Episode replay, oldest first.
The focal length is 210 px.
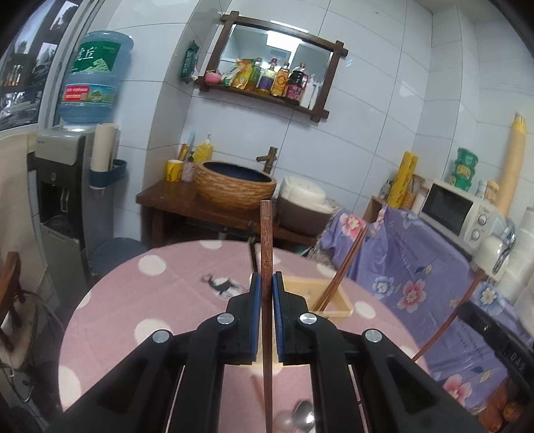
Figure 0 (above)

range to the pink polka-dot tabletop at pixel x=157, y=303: 34.0 cm.
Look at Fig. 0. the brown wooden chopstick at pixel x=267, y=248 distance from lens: 12.2 cm.
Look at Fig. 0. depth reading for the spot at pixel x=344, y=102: 108.3 cm.
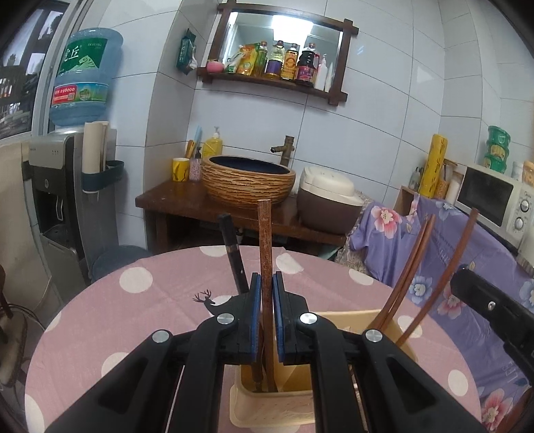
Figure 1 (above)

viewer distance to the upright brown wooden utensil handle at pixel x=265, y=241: 11.7 cm.
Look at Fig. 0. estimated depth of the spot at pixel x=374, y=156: 121.9 cm.
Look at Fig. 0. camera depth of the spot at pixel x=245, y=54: 95.7 cm.
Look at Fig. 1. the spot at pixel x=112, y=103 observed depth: 58.9 cm.
